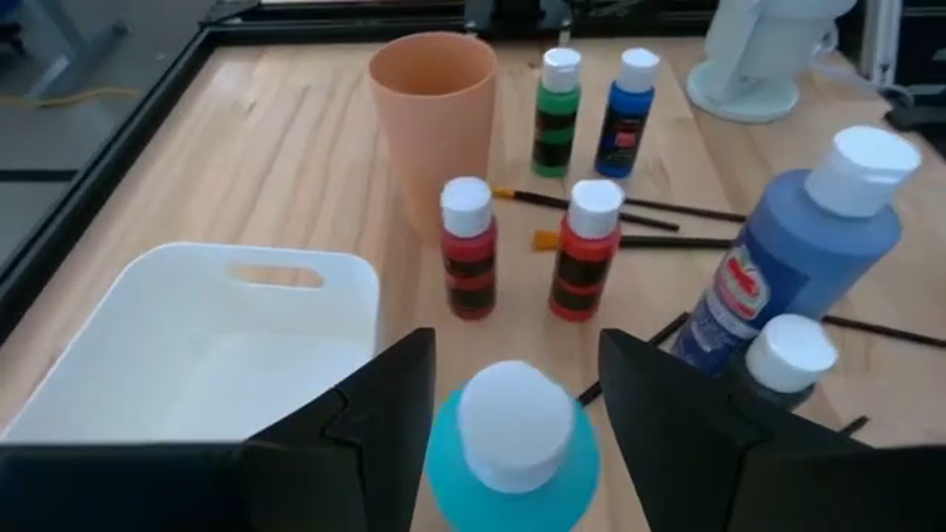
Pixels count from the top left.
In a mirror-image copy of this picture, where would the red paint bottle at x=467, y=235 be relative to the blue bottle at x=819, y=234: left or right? right
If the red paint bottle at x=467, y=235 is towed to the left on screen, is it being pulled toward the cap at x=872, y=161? no
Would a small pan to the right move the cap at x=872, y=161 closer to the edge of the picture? no
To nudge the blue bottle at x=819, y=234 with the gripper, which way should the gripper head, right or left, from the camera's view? right
